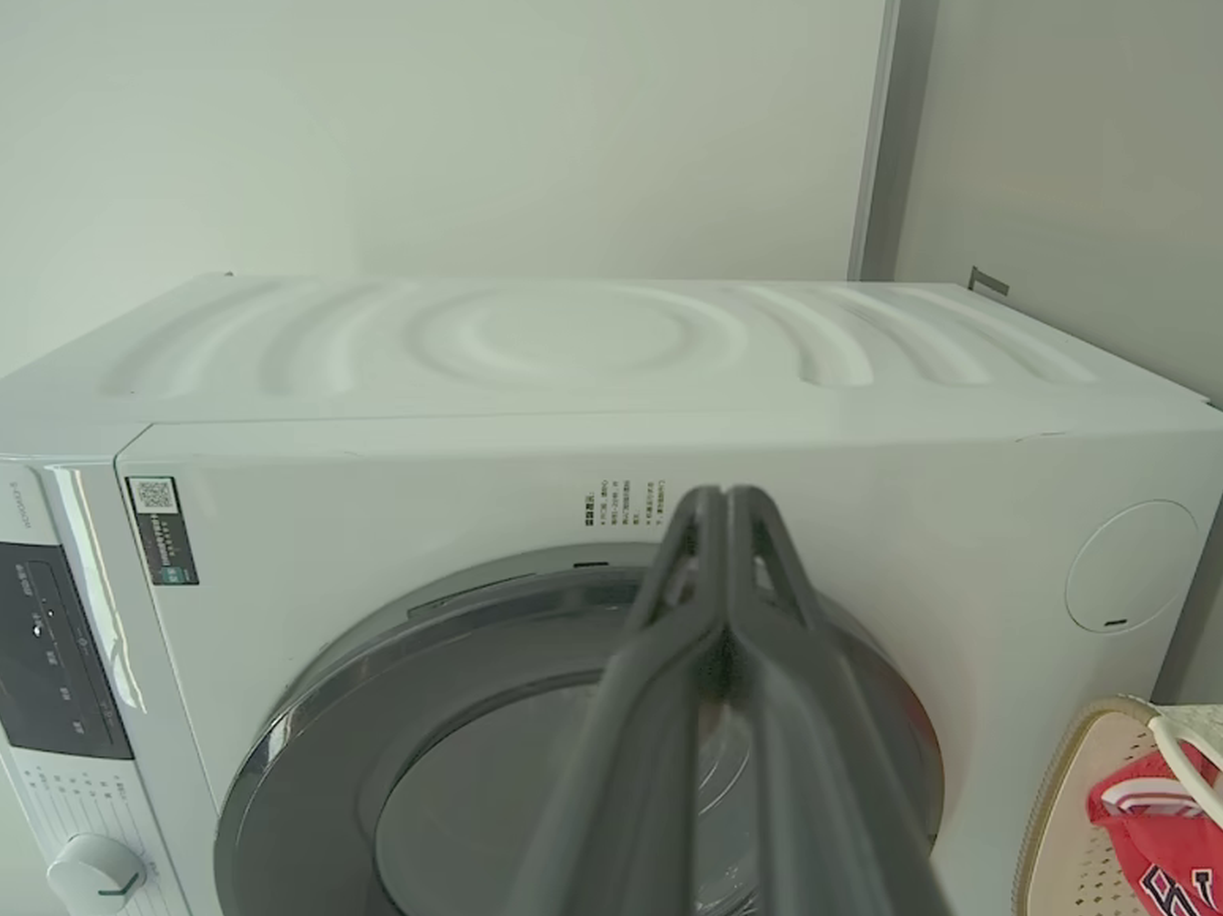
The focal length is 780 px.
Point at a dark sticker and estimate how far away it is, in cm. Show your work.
Pixel: (154, 490)
Endpoints: (148, 477), (175, 584)
Size in the image = √((175 − 148)² + (584 − 477)²) = 110 px
Actual size ≈ 5.8 cm
Depth = focal length × actual size ÷ size in the image = 780 × 5.8 ÷ 110 = 41.1 cm
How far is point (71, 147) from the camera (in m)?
0.776
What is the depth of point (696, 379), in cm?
49.8
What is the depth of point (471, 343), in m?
0.547
